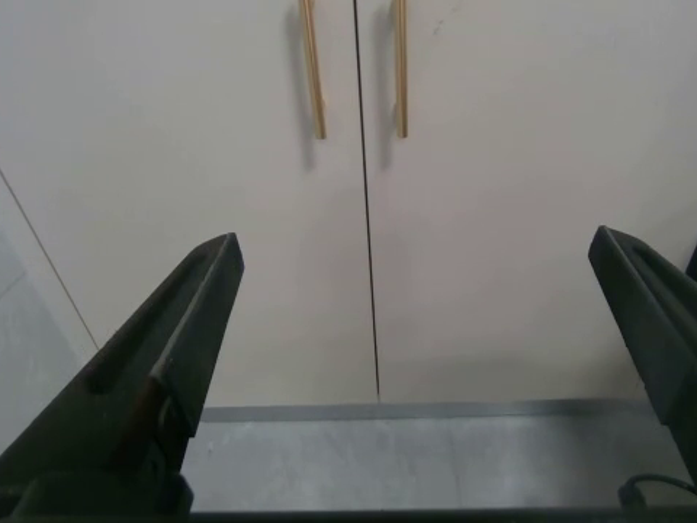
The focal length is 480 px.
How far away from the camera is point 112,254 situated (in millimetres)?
605

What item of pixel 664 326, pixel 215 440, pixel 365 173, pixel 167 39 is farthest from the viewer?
pixel 215 440

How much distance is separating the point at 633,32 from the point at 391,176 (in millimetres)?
273

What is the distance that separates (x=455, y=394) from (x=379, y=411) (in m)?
0.167

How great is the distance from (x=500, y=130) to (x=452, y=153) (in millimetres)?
55

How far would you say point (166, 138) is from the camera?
51.1cm

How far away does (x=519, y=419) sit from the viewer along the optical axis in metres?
0.857

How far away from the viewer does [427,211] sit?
558 mm

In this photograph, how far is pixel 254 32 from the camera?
44.4 centimetres

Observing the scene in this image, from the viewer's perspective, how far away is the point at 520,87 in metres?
0.464

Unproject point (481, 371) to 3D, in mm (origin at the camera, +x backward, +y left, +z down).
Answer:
(-737, -212, 174)

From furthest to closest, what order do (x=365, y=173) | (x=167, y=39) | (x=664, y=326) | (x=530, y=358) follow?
(x=530, y=358)
(x=365, y=173)
(x=167, y=39)
(x=664, y=326)

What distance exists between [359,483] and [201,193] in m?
0.551

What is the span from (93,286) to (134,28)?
0.339 metres

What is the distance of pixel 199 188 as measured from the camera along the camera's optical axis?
0.546 meters

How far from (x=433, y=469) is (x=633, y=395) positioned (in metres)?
0.366

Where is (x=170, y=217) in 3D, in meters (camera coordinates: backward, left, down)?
(-0.570, 0.206, -0.052)

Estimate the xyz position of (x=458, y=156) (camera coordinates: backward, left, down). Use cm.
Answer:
(-51.3, -12.1, -11.6)

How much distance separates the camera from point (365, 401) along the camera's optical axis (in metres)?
0.788

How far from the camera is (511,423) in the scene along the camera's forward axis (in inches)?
33.52

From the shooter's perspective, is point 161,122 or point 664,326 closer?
point 664,326

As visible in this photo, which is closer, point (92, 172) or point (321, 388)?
point (92, 172)

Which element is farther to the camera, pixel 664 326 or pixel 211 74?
pixel 211 74
